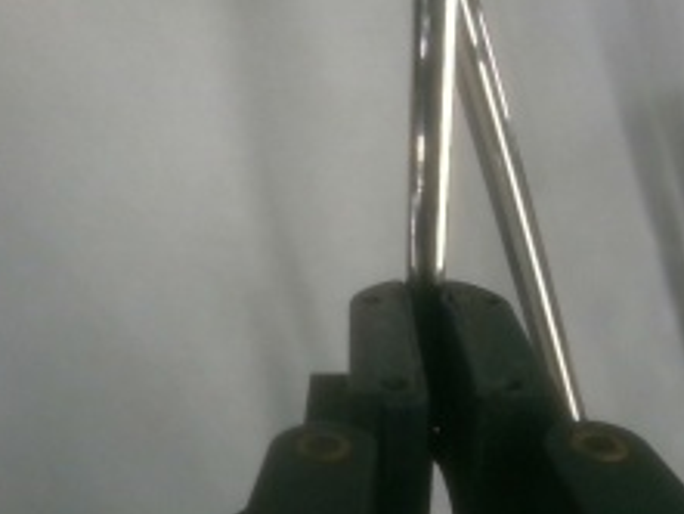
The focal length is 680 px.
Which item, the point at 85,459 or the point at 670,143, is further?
the point at 670,143

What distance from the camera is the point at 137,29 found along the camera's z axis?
0.468 ft

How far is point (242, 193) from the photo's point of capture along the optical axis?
0.486 feet

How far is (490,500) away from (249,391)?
0.088 m

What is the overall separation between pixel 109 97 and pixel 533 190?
0.097m

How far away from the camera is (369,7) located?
0.499ft

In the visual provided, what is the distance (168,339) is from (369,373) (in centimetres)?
8.3

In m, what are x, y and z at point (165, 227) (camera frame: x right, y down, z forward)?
(-0.037, -0.006, 0.145)

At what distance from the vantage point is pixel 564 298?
0.538ft

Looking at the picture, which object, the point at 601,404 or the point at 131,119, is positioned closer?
the point at 131,119

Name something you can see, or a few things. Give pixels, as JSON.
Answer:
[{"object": "metal chopstick", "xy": [428, 122]}]

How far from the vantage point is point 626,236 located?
16.7cm

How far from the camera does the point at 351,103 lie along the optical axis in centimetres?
15.2

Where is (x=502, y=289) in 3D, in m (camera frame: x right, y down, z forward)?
(0.039, 0.008, 0.161)

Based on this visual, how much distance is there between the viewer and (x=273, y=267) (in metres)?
0.150

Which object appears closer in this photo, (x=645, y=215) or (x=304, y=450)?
(x=304, y=450)

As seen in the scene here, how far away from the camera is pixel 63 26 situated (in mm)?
140

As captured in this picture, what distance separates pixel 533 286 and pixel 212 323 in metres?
0.077
